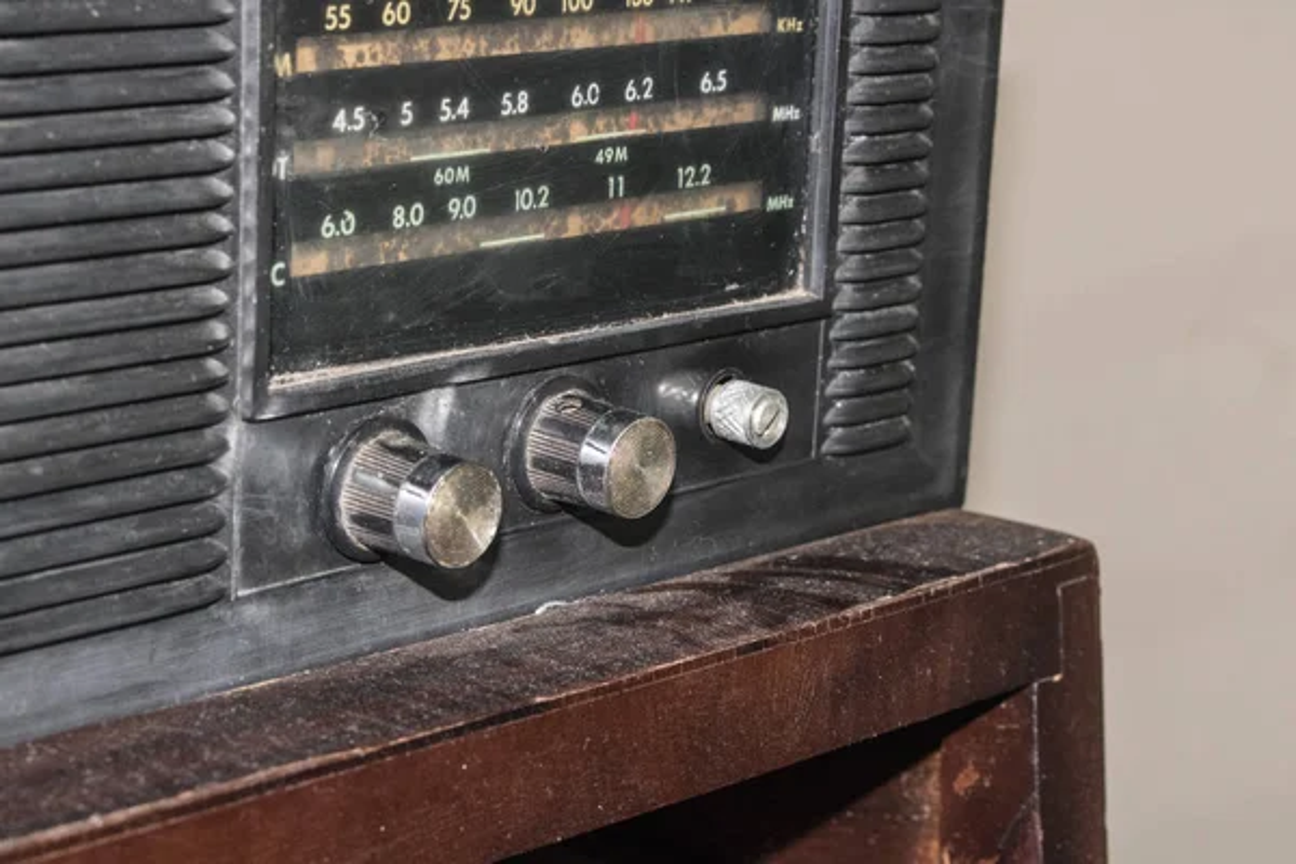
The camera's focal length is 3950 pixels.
how long is the thing, the knob at pixel <411, 500>
Use centimetres.
Answer:
3.1 cm
From this photo, how wide is the knob at pixel <411, 500>? Use centimetres.
Answer:
2.0 cm
